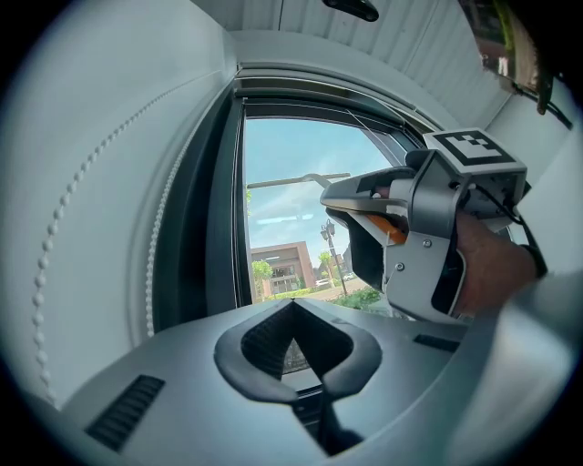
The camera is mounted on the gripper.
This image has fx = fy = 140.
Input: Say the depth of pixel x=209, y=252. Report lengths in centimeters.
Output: 12.8 centimeters
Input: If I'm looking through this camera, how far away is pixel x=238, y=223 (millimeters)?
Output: 180 millimeters
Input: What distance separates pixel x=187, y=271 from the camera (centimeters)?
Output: 10.8 centimeters
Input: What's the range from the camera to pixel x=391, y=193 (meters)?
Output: 0.094 meters
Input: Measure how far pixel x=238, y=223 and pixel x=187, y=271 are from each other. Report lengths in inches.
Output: 3.6 inches
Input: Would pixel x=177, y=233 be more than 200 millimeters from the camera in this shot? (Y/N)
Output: N
